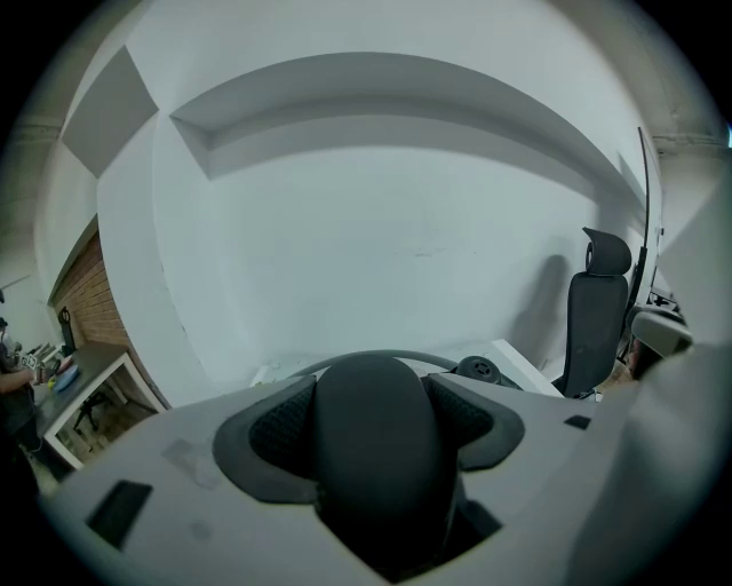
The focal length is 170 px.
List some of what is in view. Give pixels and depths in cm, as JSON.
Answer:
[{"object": "wall", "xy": [412, 216], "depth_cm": 41.9}]

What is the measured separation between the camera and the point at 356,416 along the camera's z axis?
78mm

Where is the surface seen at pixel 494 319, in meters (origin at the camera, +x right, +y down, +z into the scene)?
(0.471, 0.108, 0.562)

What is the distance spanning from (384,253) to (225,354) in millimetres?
519

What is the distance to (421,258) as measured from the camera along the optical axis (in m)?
0.46

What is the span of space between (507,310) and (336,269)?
63.4 cm

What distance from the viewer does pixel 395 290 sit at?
0.48 metres

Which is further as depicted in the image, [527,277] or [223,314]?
[527,277]

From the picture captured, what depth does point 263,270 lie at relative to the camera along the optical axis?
429 mm

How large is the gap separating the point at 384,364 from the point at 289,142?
1.677 feet

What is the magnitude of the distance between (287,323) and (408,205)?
0.48m

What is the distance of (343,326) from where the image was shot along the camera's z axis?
0.51m

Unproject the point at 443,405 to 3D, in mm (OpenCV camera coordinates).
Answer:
(44, 68, 87)

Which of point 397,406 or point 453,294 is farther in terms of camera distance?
point 453,294

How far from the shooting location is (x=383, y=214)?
0.41 metres

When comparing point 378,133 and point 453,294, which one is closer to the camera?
point 378,133

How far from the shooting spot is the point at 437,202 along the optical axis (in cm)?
41.0

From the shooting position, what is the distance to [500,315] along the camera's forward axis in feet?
1.83
